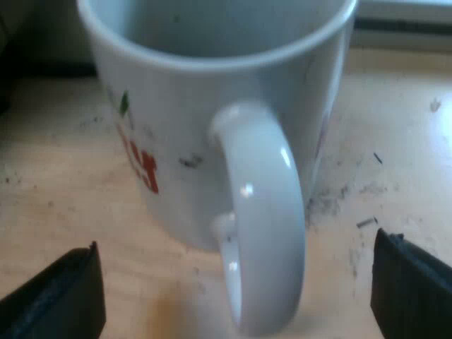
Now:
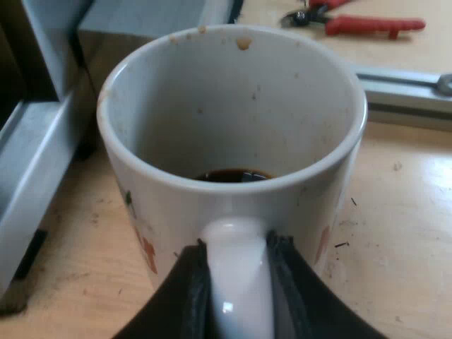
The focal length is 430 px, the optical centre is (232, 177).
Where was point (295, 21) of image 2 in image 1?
out of view
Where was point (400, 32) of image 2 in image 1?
out of view
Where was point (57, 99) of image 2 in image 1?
out of view
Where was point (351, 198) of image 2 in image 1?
[374, 154]
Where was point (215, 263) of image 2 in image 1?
moved
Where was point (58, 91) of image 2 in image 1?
out of view
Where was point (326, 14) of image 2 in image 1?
out of view
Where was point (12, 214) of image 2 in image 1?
out of view
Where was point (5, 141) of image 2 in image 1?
out of view
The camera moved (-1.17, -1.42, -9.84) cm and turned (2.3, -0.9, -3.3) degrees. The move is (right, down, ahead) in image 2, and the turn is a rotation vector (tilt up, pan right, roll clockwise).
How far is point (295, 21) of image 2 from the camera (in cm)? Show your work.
Same point in image 1: out of view, so can't triangulate
Estimated depth ≈ 43.6 cm
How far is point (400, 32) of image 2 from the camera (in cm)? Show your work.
Same point in image 1: out of view, so can't triangulate
Estimated depth ≈ 43.6 cm
